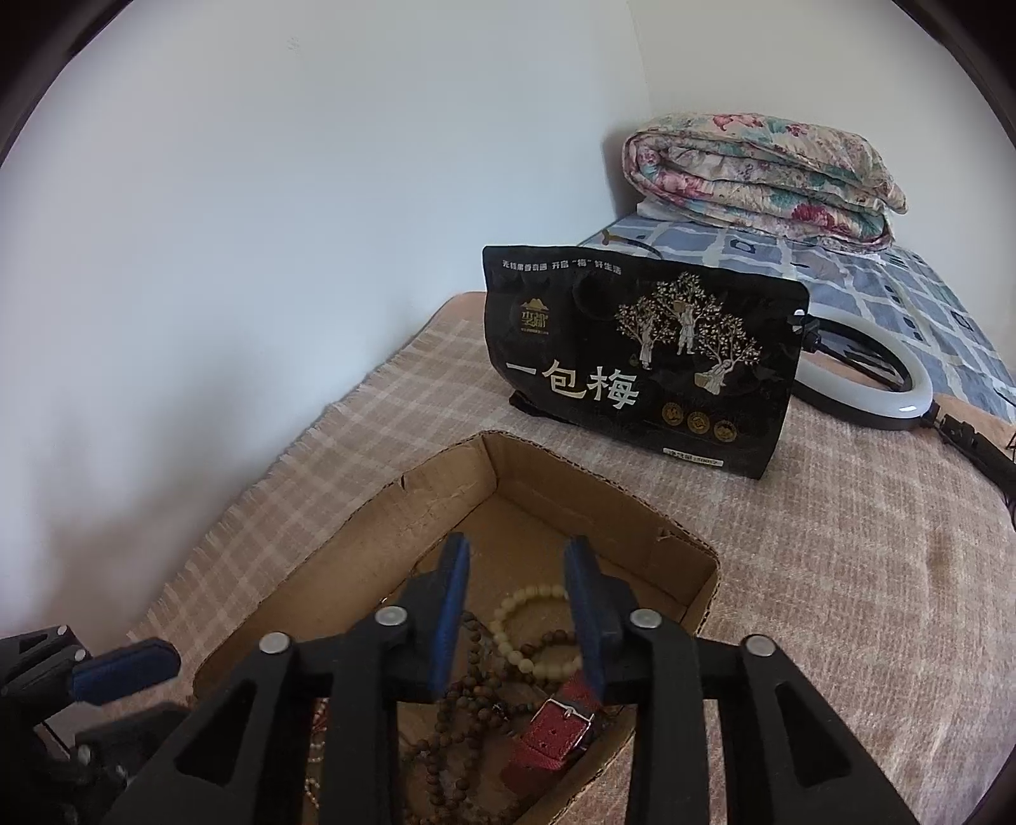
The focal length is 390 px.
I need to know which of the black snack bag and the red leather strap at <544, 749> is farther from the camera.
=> the black snack bag
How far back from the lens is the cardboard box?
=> about 264 mm
